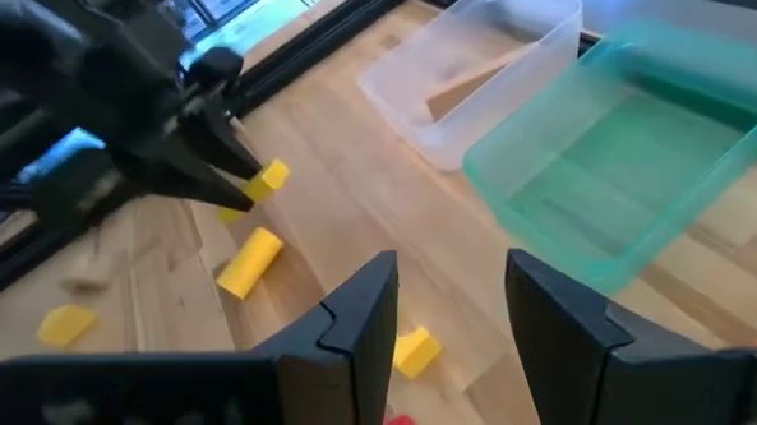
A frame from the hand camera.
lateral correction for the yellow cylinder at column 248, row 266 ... Left.
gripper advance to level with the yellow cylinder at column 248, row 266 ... 9 inches.
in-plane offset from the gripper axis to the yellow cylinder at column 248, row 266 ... 6 inches to the left, then 5 inches down.
